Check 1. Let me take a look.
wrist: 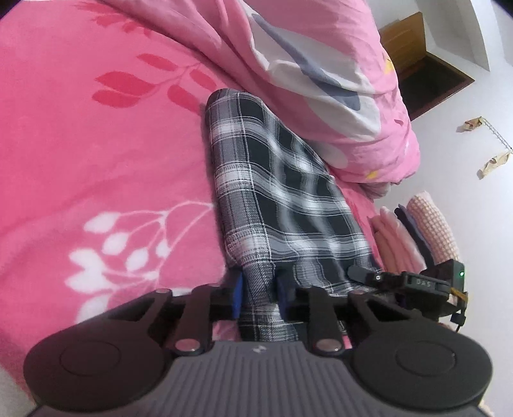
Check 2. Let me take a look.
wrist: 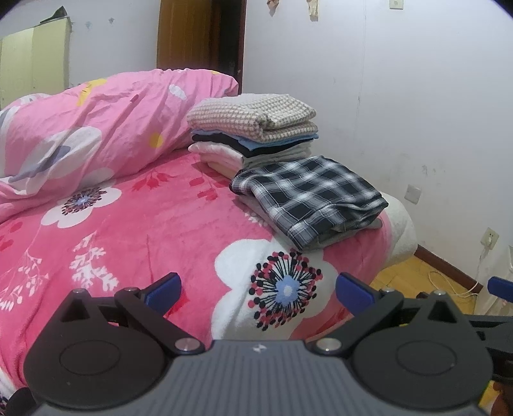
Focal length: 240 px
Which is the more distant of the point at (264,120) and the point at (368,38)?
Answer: Of the pair the point at (264,120) and the point at (368,38), the one farther out is the point at (368,38).
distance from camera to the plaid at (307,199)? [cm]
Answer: Relative to the camera, the plaid at (307,199) sits at a depth of 43.0 centimeters.
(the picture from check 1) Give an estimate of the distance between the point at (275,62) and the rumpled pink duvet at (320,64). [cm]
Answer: A string stretched from the point at (275,62) to the rumpled pink duvet at (320,64) would measure 7.9 centimeters.
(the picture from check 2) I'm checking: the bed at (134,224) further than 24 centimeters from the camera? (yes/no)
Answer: Yes.
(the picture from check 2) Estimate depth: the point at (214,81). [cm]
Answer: From where the picture was taken, the point at (214,81) is about 81.9 centimeters away.
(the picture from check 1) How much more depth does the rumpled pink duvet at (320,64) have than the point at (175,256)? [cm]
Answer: The camera's distance to the rumpled pink duvet at (320,64) is greater than its distance to the point at (175,256) by 19.7 centimeters.
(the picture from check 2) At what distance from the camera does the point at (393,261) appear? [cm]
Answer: The point at (393,261) is at a depth of 62.7 centimeters.
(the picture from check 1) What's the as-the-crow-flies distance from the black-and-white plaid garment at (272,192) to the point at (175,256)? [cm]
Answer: The straight-line distance between the black-and-white plaid garment at (272,192) and the point at (175,256) is 9.8 centimeters.
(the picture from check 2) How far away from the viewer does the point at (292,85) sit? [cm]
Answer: Relative to the camera, the point at (292,85) sits at a depth of 158.9 centimeters.
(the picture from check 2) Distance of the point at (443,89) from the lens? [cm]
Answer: The distance between the lens and the point at (443,89) is 82.0 centimeters.
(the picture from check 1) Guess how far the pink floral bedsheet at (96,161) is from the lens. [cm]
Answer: The distance from the camera to the pink floral bedsheet at (96,161) is 11.1 centimeters.
